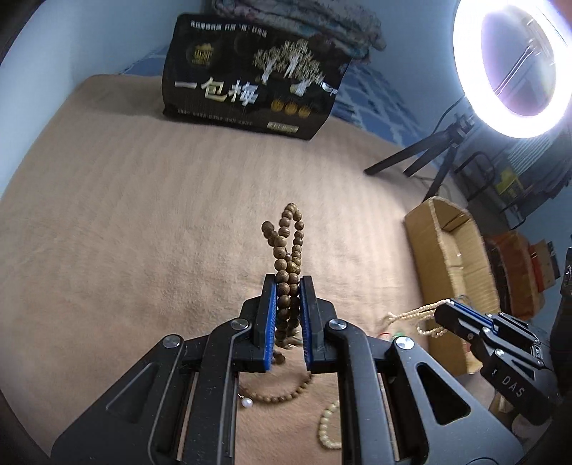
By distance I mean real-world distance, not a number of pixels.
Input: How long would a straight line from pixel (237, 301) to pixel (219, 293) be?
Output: 17 mm or so.
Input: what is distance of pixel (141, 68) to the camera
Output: The camera is 331 mm from pixel (141, 68).
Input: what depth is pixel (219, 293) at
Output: About 176 mm.
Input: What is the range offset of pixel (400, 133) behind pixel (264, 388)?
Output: I'd say 398 mm.
